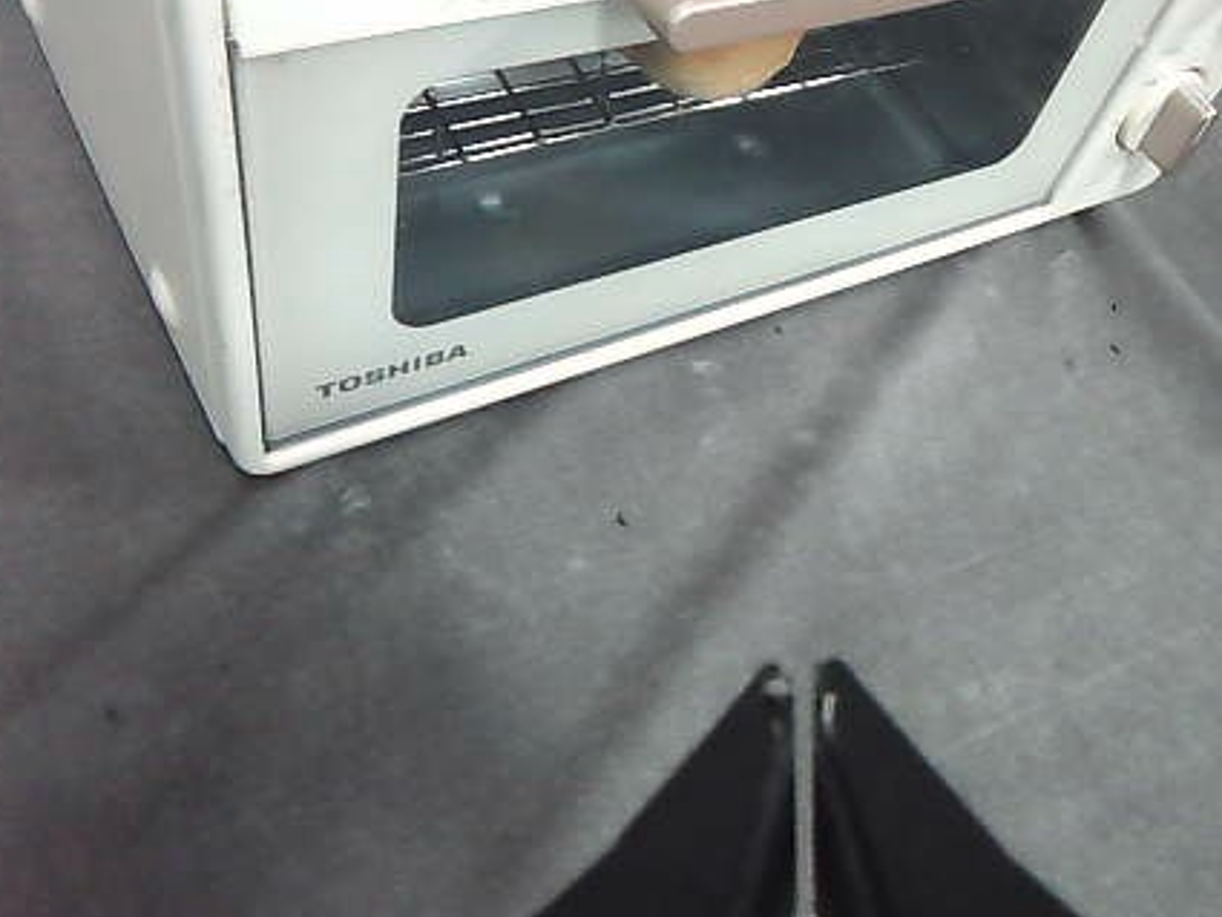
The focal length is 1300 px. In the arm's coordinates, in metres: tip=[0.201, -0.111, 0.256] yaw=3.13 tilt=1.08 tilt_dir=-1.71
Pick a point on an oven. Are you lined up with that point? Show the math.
Oven: at (182, 73)
Spot straight below the gripper: below the picture
Gap right in the picture ≈ -0.107 m
Gap up in the picture ≈ 0.137 m
Picture right, in the arm's axes = (cos(yaw), sin(yaw)) = (cos(3.13), sin(3.13)) = (-1.000, 0.012)
Picture up, in the arm's axes = (-sin(yaw), cos(yaw)) = (-0.012, -1.000)
Move = gap right * picture right + gap up * picture up = -0.107 * (-1.000, 0.012) + 0.137 * (-0.012, -1.000) = (0.105, -0.138) m
Goal = tip + move = (0.201, -0.111) + (0.105, -0.138) = (0.306, -0.249) m
Distance to move = sqrt(0.105^2 + (-0.138)^2) = 0.173 m
Lined up (within 0.02 m)? 0.173 >= 0.02, so no
